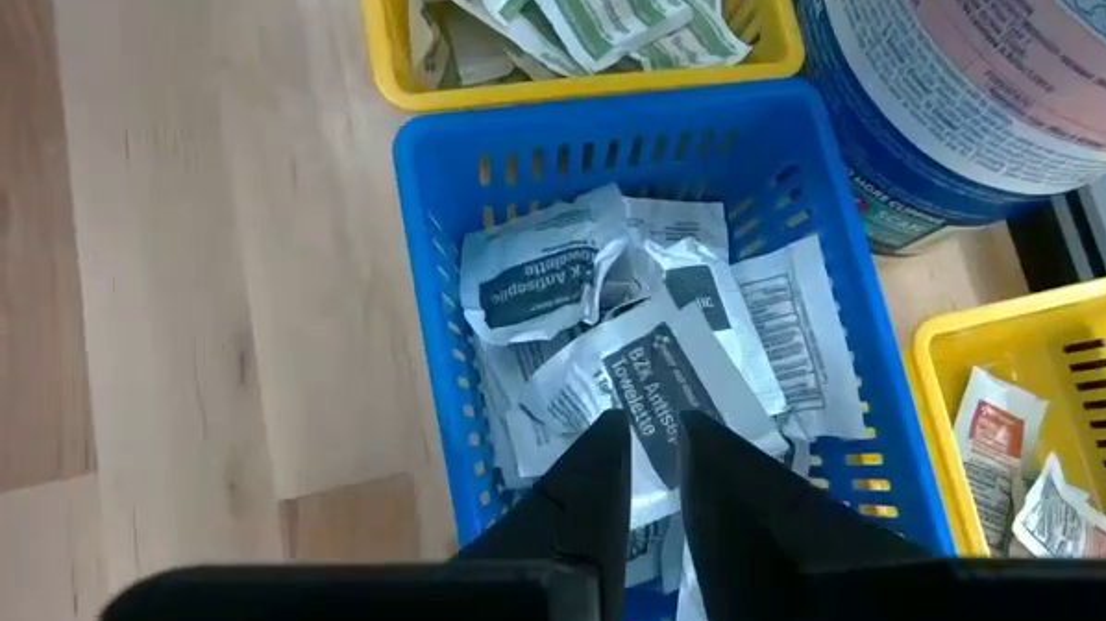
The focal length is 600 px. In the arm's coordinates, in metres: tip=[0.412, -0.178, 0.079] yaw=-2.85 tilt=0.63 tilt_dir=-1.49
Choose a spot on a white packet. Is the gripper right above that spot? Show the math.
White packet: pixel (670, 374)
Where the gripper would land: (598, 453)
Error right in the picture ≈ 0.010 m
Error up in the picture ≈ 0.016 m
Picture right, in the arm's axes = (cos(yaw), sin(yaw)) = (cos(-2.85), sin(-2.85)) = (-0.958, -0.287)
Picture up, in the arm's axes = (-sin(yaw), cos(yaw)) = (0.287, -0.958)
Move = error right · picture right + error up · picture up = 0.010 · (-0.958, -0.287) + 0.016 · (0.287, -0.958) = (-0.005, -0.018) m
New position = tip + move = (0.412, -0.178) + (-0.005, -0.018) = (0.407, -0.196) m
Length of the move = √((-0.005)² + (-0.018)²) = 0.019 m
Lined up (within 0.02 m)? 0.019 < 0.02, so yes
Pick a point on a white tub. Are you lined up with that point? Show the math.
White tub: pixel (1036, 89)
Where the gripper would land: (598, 453)
Error right in the picture ≈ 0.076 m
Error up in the picture ≈ 0.068 m
Picture right, in the arm's axes = (cos(yaw), sin(yaw)) = (cos(-2.85), sin(-2.85)) = (-0.958, -0.287)
Picture up, in the arm's axes = (-sin(yaw), cos(yaw)) = (0.287, -0.958)
Move = error right · picture right + error up · picture up = 0.076 · (-0.958, -0.287) + 0.068 · (0.287, -0.958) = (-0.053, -0.087) m
New position = tip + move = (0.412, -0.178) + (-0.053, -0.087) = (0.359, -0.265) m
Length of the move = √((-0.053)² + (-0.087)²) = 0.102 m
Lined up (within 0.02 m)? 0.102 ≥ 0.02, so no
